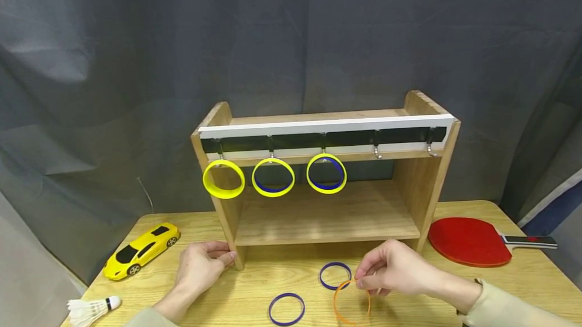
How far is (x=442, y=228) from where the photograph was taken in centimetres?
64.4

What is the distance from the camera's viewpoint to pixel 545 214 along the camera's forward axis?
62.0cm

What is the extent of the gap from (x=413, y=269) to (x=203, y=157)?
36.3 centimetres

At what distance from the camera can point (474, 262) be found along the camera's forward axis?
566 mm

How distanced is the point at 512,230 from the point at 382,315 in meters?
0.39

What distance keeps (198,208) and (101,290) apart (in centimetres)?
29.0

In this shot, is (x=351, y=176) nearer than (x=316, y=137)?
No

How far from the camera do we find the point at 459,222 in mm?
652

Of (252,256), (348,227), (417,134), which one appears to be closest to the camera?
(417,134)

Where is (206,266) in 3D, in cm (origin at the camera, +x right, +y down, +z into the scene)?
(-15.1, 20.3, 50.1)

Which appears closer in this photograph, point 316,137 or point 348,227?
point 316,137

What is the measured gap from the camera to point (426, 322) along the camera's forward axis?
0.48 meters

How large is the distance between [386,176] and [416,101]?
0.24 meters

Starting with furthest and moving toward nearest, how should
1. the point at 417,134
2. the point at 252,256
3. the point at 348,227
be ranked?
the point at 252,256
the point at 348,227
the point at 417,134

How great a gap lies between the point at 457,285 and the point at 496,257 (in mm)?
298

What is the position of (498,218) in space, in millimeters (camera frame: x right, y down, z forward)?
(514, 150, 666)

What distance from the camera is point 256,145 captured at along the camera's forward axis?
0.42 m

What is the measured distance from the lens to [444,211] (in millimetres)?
707

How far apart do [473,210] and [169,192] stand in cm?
80.5

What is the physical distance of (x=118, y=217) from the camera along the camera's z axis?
0.73 m

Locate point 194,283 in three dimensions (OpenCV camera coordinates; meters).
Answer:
(-0.163, 0.225, 0.477)

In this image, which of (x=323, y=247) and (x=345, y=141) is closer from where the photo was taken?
(x=345, y=141)

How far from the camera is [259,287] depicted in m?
0.58
